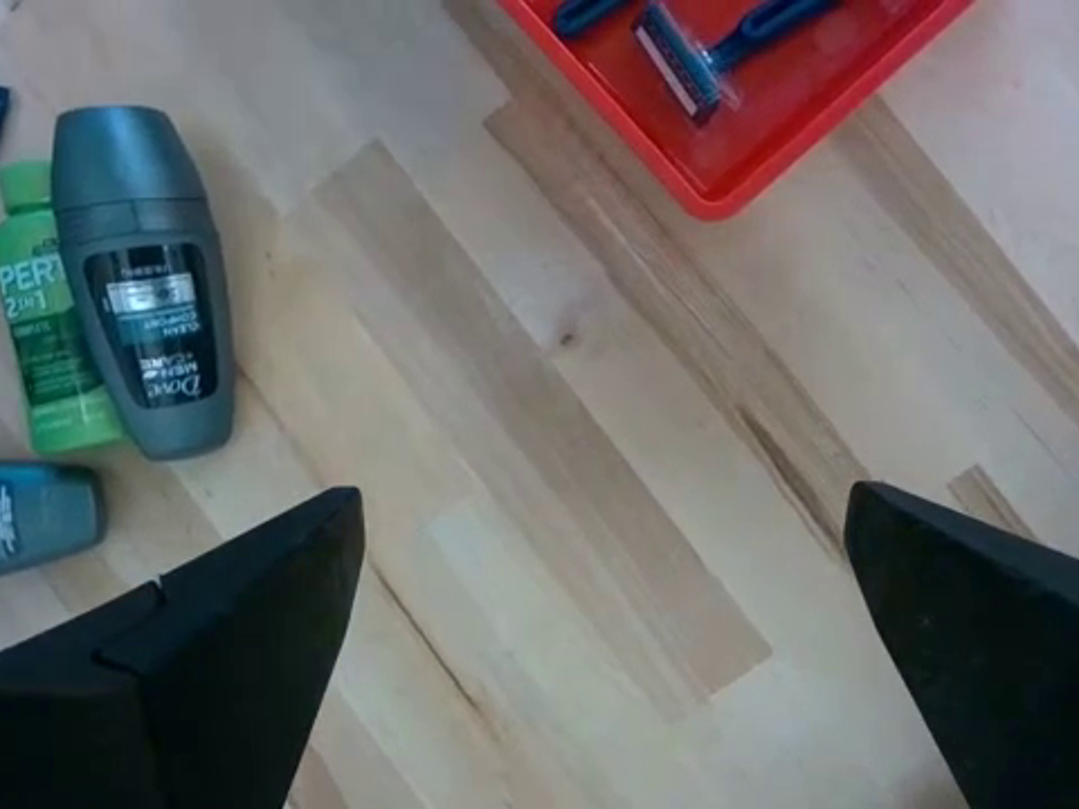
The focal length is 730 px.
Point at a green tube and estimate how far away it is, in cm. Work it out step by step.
Position in the image: (41, 326)
Opposite edges: (2, 169), (80, 449)
Span in pixels = sqrt((80 - 2)**2 + (449 - 169)**2) = 291 px
Physical span ~ 9.6 cm
Distance = focal length * physical span / span in pixels = 730 * 9.6 / 291 = 24.1 cm
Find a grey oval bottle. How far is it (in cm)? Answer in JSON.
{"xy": [142, 284], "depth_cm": 22.0}
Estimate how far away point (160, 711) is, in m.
0.059
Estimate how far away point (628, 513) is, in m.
0.241
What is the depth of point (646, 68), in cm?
22.5
